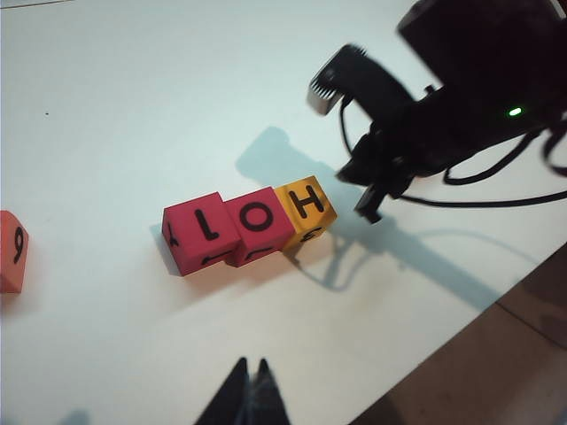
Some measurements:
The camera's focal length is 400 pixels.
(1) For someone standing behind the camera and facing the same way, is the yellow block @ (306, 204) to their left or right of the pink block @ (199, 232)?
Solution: right
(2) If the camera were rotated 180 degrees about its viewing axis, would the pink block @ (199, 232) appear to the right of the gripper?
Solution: yes
